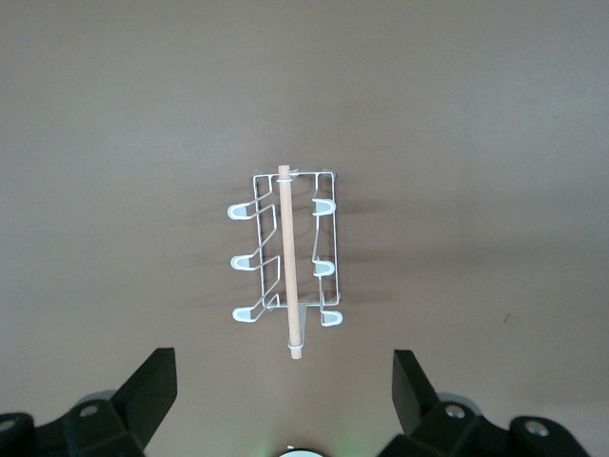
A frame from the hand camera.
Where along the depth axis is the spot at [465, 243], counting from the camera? 62.4cm
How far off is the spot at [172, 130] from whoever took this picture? 60.6cm
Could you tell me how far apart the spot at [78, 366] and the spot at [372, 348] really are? 55.1cm
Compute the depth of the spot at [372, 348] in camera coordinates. 66.3cm
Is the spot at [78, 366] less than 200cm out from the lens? Yes
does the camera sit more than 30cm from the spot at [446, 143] Yes
